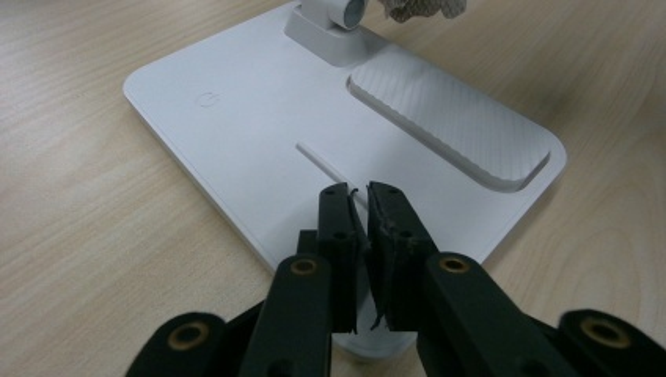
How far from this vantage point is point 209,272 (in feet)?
0.39

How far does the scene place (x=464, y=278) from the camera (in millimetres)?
63

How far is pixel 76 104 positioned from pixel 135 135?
42 millimetres

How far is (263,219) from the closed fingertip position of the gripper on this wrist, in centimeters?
3.4

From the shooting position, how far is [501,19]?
0.24 m

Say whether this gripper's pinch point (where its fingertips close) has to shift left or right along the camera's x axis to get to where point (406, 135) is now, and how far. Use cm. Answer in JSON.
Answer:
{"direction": "right", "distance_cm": 2.1}

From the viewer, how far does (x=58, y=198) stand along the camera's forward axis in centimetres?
13.4

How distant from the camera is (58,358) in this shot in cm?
10.1

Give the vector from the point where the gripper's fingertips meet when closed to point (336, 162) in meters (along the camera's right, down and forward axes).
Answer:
(-0.008, -0.018, 0.020)

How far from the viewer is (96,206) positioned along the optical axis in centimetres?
13.3

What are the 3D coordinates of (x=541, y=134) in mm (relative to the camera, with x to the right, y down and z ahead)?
(85, -22, 139)

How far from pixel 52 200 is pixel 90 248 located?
31mm

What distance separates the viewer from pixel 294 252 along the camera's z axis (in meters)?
0.11

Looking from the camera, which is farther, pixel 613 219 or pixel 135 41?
pixel 135 41

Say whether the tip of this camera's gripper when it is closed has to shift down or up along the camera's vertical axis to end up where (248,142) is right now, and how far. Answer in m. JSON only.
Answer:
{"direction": "up", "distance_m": 0.027}

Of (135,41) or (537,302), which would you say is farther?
(135,41)

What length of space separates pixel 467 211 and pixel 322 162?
0.06 m

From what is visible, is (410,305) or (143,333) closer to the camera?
(410,305)

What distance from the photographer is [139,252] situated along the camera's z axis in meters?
0.12

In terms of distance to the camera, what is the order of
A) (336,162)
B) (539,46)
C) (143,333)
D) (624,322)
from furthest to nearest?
1. (539,46)
2. (336,162)
3. (143,333)
4. (624,322)

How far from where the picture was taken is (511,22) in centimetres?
23.5

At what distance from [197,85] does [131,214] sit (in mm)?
65

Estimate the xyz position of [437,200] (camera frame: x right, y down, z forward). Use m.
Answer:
(0.038, 0.004, 0.124)

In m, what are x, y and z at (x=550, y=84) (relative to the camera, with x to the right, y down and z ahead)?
(0.125, -0.060, 0.194)

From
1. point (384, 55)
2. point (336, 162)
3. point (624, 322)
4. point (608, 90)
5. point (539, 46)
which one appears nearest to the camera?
point (624, 322)

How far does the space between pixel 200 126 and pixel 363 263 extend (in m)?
0.09

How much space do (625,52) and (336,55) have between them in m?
0.20
